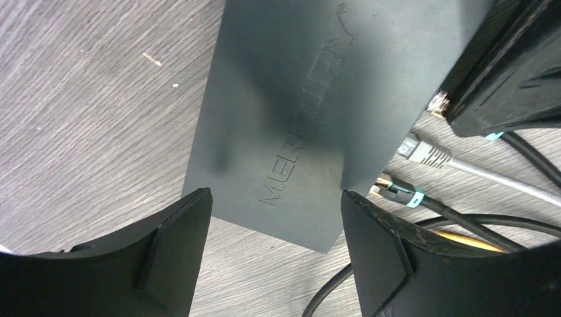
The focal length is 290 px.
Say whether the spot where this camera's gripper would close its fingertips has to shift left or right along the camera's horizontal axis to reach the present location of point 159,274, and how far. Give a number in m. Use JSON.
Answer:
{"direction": "left", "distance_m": 0.033}

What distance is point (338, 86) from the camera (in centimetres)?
13.0

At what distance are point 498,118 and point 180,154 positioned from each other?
17.3cm

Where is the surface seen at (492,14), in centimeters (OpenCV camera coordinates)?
(9.8, -6.7, 13.1)

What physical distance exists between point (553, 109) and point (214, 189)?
0.528ft

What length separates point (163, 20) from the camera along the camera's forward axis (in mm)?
146

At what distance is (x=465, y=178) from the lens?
175 millimetres

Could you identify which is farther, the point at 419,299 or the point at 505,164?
the point at 505,164

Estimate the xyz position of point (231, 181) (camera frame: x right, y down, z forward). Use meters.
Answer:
(-0.028, 0.013, 0.162)

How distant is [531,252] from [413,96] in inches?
3.93

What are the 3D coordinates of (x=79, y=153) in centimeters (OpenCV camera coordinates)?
(-13.8, -0.4, 19.4)

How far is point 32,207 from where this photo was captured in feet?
0.743

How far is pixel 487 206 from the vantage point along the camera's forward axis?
0.185 m

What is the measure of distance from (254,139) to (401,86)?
2.91 inches

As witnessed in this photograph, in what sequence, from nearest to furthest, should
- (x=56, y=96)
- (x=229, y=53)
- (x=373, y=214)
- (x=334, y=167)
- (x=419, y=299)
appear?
(x=419, y=299), (x=373, y=214), (x=229, y=53), (x=334, y=167), (x=56, y=96)

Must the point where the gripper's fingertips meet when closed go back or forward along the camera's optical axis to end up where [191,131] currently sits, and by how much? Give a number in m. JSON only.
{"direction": "forward", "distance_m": 0.028}

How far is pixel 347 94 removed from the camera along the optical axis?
0.431 feet

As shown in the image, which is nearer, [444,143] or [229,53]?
[229,53]

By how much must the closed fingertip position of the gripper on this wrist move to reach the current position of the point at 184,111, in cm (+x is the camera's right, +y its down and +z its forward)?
(-5.4, -4.7, 2.1)

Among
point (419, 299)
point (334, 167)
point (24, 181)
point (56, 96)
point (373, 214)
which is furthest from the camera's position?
point (24, 181)

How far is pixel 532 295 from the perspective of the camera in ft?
0.137

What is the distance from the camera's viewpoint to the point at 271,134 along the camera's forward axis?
5.72 inches

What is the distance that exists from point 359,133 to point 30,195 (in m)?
0.250

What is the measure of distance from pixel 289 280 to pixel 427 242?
0.186m

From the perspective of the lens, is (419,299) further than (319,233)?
No

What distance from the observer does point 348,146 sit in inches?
5.69

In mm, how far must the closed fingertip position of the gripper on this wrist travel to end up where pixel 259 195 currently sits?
19
